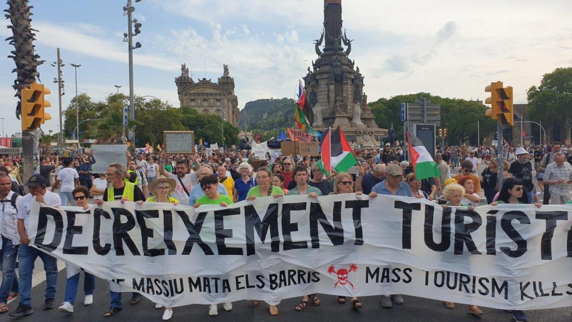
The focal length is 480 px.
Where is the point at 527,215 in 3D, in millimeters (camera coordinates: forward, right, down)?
(5648, 2861, 645)

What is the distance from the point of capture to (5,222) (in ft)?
19.1

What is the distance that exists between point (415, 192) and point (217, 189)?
3.17 metres

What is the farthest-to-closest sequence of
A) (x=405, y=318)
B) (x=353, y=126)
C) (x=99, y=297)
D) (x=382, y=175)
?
(x=353, y=126), (x=382, y=175), (x=99, y=297), (x=405, y=318)

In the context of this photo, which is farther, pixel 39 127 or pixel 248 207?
pixel 39 127

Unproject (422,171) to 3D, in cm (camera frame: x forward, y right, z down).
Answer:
(766, 219, 17)

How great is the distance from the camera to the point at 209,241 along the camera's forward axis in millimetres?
5816

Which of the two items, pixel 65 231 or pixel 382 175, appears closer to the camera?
pixel 65 231

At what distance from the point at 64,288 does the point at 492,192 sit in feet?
29.1

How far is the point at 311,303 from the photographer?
5902mm

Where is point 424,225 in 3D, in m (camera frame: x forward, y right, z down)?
(5.75, 1.67, 0.78)

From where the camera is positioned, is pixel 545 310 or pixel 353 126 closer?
pixel 545 310

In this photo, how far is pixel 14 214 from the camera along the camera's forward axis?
233 inches

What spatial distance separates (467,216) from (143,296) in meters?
4.06

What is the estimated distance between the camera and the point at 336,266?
18.8ft

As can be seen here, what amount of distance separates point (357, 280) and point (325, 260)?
0.44m

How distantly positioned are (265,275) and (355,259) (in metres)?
1.10

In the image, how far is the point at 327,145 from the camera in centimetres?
945

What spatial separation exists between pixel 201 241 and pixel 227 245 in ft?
1.03

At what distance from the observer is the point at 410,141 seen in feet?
26.3

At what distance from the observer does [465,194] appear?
6.58 meters

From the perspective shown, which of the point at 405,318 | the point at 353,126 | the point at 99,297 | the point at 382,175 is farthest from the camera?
the point at 353,126

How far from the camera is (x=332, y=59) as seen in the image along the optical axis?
49.5 m
